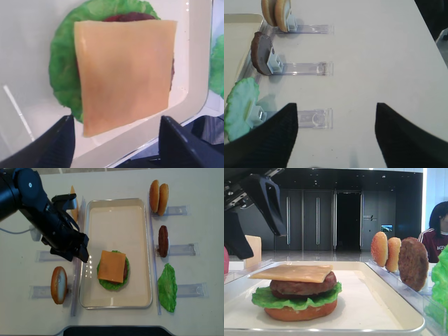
depth of pixel (137,11) relative to pixel (112,44), how much more
(A) 8.8 inches
(B) 1.1 inches
(C) 4.4 inches
(D) 2.2 inches
B
Say whether the cheese at (124,70) is located less than 4 inches from the camera that shot this.
(A) Yes
(B) No
B
Check whether the distance from the camera to pixel (167,91) is below 20 inches.
(A) No
(B) Yes
B
Need to know how much deeper pixel (33,122) is than pixel (79,13).
(A) 1.3 inches
(B) 2.1 inches
A
is pixel (52,59) more distant from the lens than pixel (61,136)
(A) No
(B) Yes
B
